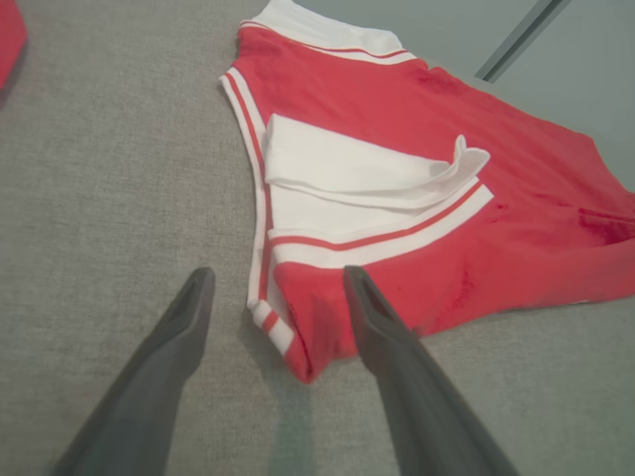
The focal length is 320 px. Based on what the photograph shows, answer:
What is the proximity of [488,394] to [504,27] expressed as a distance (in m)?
0.78

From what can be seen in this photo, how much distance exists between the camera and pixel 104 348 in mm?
100

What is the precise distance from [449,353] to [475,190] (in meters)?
0.10

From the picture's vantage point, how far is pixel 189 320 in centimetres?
7.8

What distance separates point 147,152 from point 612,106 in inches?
46.31

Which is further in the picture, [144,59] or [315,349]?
[144,59]

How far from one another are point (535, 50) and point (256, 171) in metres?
0.85

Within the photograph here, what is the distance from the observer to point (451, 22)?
66.6 centimetres

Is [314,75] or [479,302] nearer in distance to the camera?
[479,302]

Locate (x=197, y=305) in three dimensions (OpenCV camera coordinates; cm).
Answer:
(-3.2, 1.8, 8.4)

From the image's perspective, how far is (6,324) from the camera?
0.297ft

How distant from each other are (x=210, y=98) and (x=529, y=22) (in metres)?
0.79

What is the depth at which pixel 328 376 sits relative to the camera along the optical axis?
131 mm

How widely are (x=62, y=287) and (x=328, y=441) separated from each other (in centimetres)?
11.2

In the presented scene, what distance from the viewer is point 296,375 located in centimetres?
11.7

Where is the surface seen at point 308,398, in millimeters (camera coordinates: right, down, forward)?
(-4, 62, 123)

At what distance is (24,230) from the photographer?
0.345ft

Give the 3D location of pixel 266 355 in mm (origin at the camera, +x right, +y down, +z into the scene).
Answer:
(-20, 46, 123)

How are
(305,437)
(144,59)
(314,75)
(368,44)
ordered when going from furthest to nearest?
(368,44), (314,75), (144,59), (305,437)

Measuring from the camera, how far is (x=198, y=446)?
0.10m

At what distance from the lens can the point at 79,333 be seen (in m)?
0.10

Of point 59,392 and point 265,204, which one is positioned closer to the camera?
point 59,392

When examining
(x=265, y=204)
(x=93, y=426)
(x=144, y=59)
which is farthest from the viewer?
(x=144, y=59)
